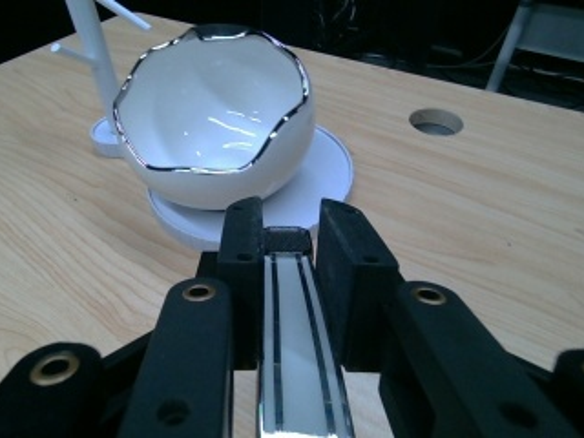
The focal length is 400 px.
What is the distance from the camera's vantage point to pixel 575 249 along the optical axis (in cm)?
28.3

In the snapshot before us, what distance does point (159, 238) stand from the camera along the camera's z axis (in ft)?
0.946

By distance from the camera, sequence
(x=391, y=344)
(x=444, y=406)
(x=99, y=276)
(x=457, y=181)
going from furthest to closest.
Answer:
(x=457, y=181) > (x=99, y=276) > (x=391, y=344) > (x=444, y=406)

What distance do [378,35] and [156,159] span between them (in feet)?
6.172

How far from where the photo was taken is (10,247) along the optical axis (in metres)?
0.283

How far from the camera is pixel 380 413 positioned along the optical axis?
8.06 inches

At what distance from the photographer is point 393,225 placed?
11.76 inches

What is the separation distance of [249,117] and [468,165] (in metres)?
0.189

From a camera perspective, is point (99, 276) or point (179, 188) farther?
point (99, 276)

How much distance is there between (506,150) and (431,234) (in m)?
0.134

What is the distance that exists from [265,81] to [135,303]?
7.20 inches

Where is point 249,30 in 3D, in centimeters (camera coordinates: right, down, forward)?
(-2.9, -12.6, 26.2)

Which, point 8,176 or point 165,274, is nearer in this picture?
point 165,274

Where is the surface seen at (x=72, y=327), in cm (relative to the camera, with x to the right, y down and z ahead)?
(-13.8, 6.8, 23.7)

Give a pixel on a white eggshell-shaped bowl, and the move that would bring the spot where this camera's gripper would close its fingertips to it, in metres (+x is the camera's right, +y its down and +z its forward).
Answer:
[214, 117], offset (-0.063, -0.090, 0.209)

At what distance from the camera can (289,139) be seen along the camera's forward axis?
0.243 metres

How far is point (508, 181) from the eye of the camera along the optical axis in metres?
0.333

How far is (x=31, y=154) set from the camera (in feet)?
1.201
